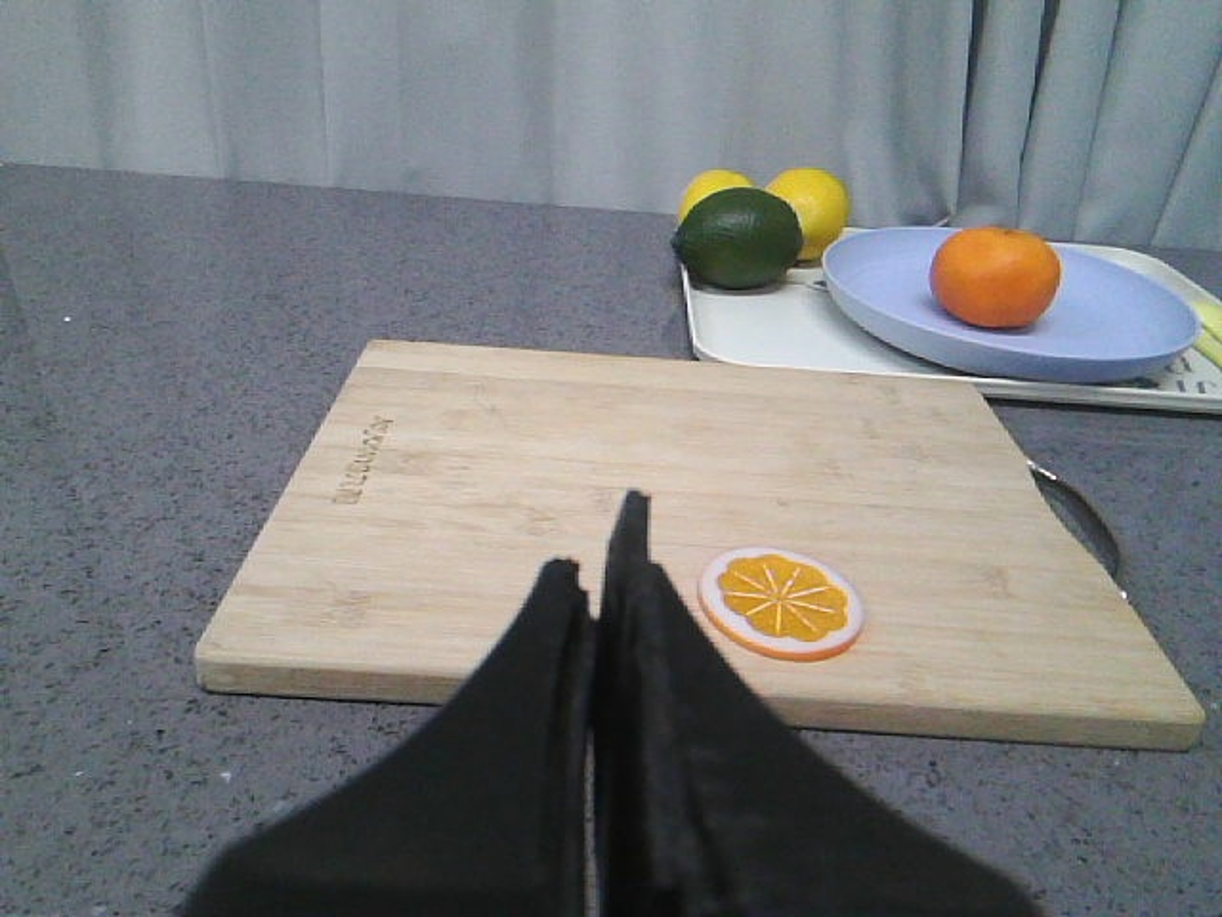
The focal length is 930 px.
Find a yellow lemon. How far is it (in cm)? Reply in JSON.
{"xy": [816, 195], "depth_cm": 66.9}
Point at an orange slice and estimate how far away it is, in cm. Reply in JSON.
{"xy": [774, 600], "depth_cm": 33.3}
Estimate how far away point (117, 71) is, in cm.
74.4
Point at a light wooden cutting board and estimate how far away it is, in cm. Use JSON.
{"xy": [461, 467], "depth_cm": 40.1}
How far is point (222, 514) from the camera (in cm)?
38.7
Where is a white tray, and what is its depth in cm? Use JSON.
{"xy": [783, 325], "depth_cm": 59.7}
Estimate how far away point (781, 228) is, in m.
0.62
